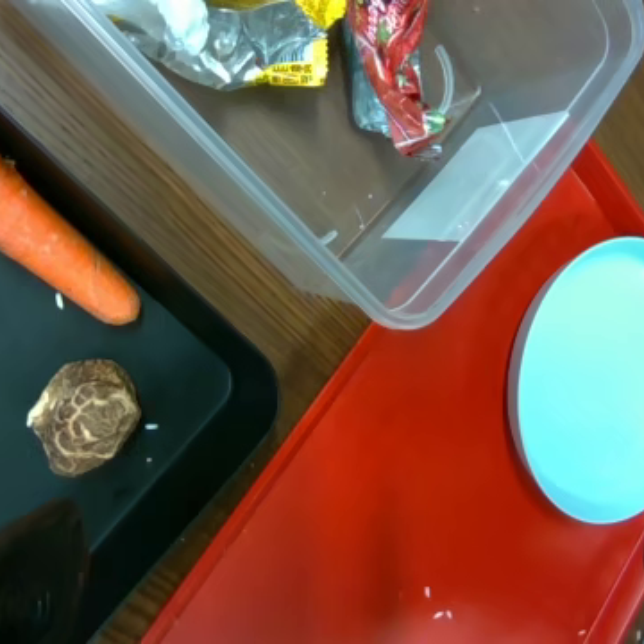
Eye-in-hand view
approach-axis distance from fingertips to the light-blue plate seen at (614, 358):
10.7 in.
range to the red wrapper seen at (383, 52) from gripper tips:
9.8 in.
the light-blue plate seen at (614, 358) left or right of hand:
Right.
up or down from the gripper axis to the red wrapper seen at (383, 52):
Up.
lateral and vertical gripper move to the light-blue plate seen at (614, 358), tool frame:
Right 6.5 in, then down 4.8 in.
